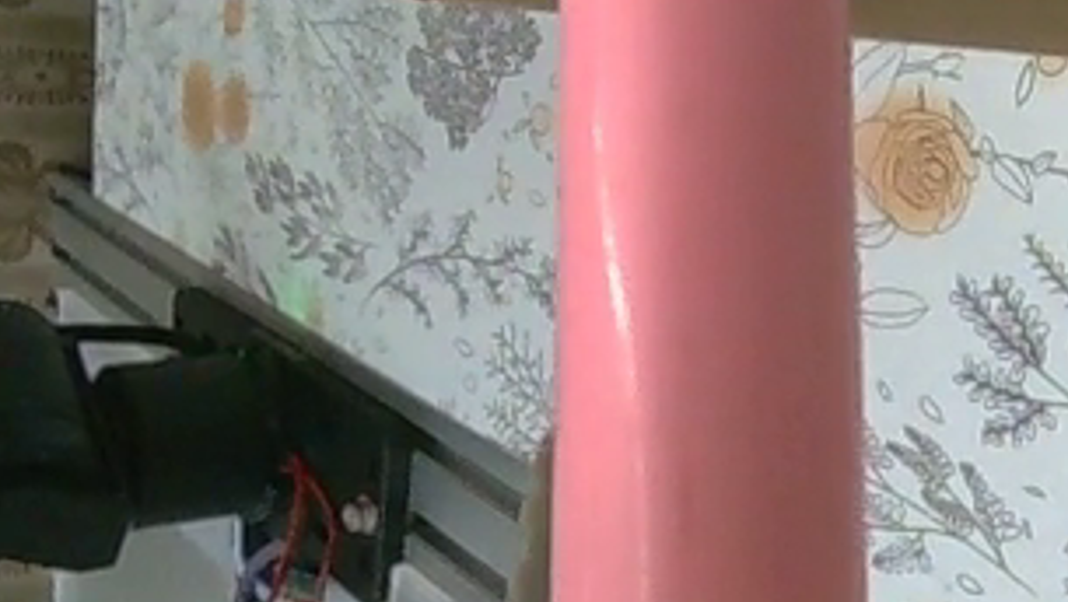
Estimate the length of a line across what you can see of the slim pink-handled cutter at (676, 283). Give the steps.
Real size ≈ 1.2 cm
Opposite edges: (562, 283), (856, 283)
Size in pixels = 856 − 562 = 294 px
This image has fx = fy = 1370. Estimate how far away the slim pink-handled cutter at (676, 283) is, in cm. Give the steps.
Depth = focal length × real size ÷ size in pixels = 1370 × 1.2 ÷ 294 = 5.6 cm
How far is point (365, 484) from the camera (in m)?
0.47
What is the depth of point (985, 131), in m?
0.27
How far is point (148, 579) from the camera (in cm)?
68.6
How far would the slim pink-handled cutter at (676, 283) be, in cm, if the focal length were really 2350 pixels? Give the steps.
Depth = focal length × real size ÷ size in pixels = 2350 × 1.2 ÷ 294 = 9.6 cm
